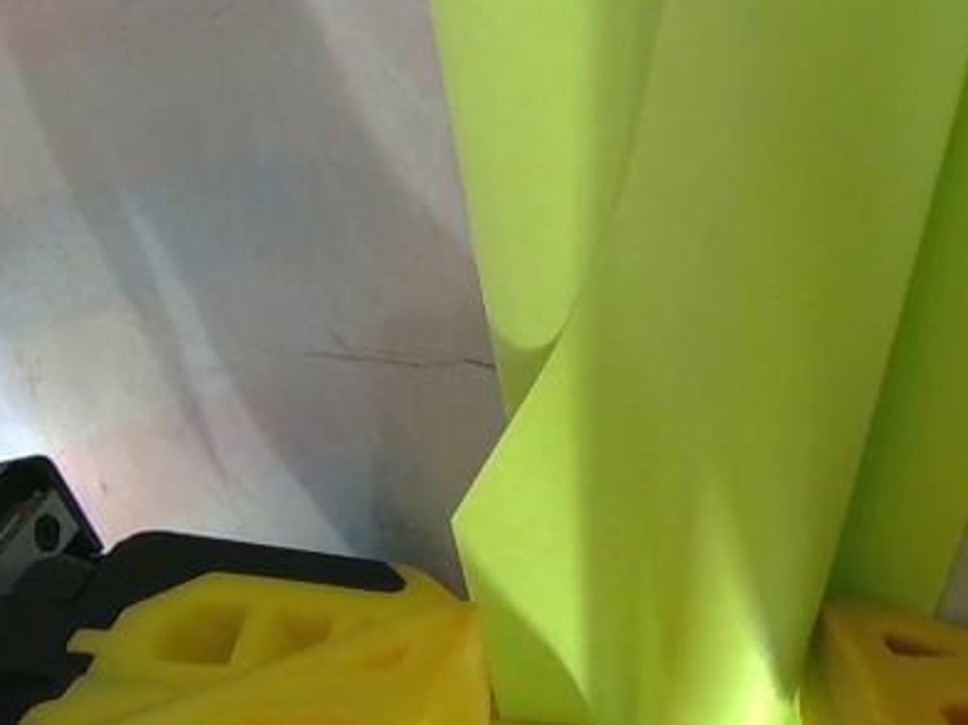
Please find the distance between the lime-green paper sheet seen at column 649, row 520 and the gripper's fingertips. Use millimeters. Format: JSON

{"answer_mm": 13}

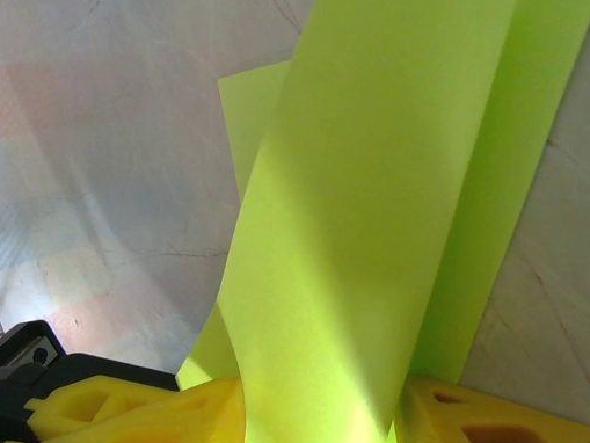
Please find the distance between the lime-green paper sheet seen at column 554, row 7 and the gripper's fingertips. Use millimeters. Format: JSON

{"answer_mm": 78}

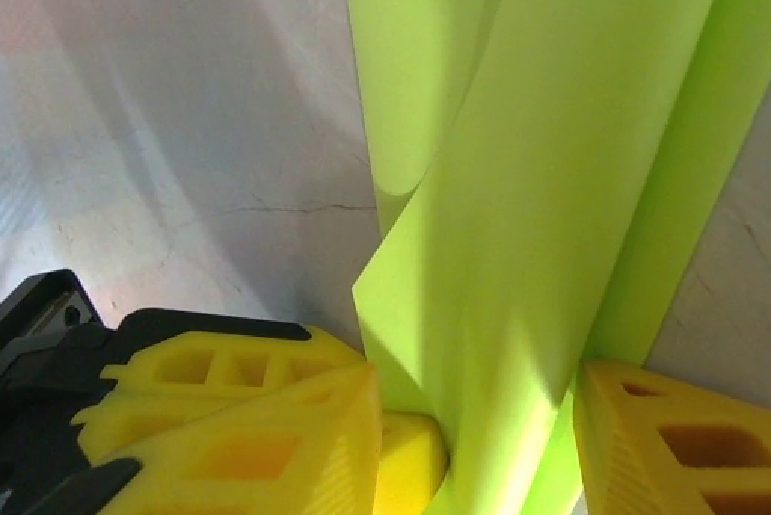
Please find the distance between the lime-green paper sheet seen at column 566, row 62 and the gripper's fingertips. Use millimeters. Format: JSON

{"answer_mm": 53}

